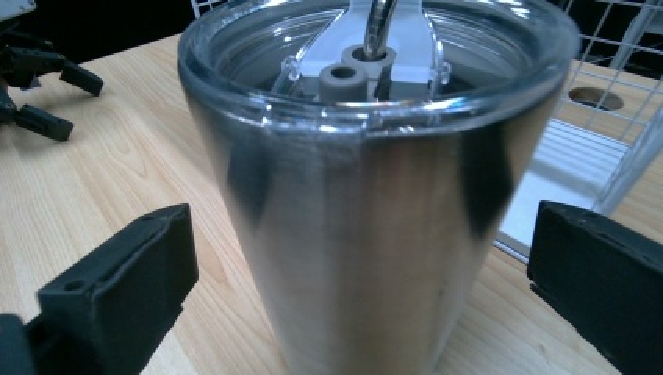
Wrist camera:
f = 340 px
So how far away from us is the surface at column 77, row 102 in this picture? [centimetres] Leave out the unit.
40.3

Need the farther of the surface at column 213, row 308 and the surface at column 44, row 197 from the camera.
surface at column 44, row 197

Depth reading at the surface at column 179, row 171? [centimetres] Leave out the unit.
30.5

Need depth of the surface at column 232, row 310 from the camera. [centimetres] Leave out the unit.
21.0

